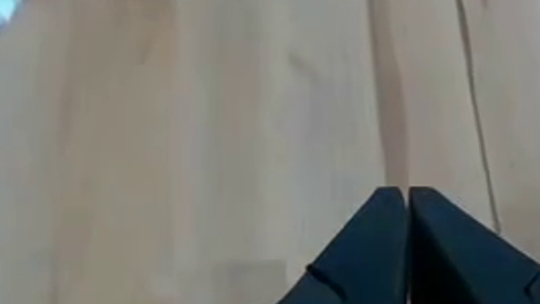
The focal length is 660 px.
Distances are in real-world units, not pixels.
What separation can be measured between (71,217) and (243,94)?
86mm

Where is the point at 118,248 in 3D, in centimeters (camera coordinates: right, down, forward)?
(-5.8, 3.7, 27.2)

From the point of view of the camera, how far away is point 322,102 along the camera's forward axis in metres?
0.290

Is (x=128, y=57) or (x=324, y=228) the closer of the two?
(x=324, y=228)

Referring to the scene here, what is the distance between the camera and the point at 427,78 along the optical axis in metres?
0.293

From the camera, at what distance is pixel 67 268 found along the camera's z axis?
0.886 ft

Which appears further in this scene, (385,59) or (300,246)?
(385,59)

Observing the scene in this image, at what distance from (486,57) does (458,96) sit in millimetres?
25

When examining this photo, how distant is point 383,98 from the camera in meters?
0.290

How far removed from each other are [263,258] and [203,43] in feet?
0.327

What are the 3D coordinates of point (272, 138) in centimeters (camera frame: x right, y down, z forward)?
(0.2, -0.6, 28.5)

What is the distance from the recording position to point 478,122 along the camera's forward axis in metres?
0.286

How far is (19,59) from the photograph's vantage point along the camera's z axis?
298 millimetres

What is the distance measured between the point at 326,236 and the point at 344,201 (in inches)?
0.65

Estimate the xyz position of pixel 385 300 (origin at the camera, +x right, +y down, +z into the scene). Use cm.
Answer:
(1.2, 1.5, 6.8)

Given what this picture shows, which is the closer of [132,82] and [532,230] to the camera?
[532,230]

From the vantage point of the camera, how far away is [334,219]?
0.274m

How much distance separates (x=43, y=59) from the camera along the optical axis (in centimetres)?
29.8

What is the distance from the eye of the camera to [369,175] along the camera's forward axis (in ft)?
0.916

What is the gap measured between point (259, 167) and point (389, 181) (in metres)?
0.055

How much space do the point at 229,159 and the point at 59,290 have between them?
0.082 meters
